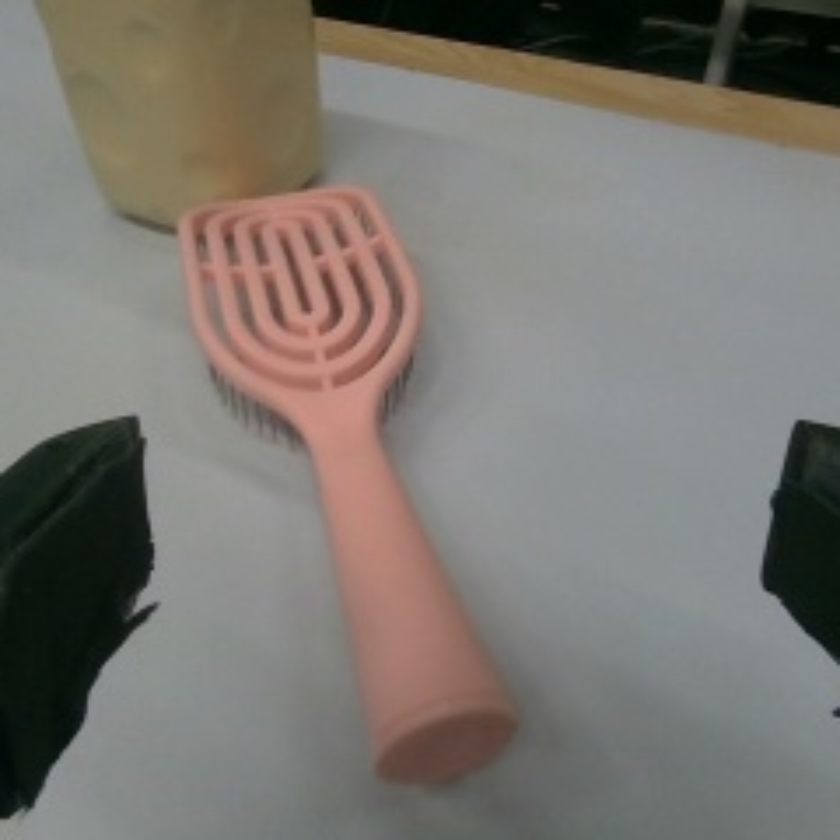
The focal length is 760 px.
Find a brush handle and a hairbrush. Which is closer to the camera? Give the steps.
Brush handle: at (439, 712), depth ≈ 14.5 cm
Hairbrush: at (302, 285), depth ≈ 25.2 cm
Depths: 14.5 < 25.2
Answer: brush handle
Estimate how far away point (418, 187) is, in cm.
34.5
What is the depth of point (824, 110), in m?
0.418
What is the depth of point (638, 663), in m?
0.188
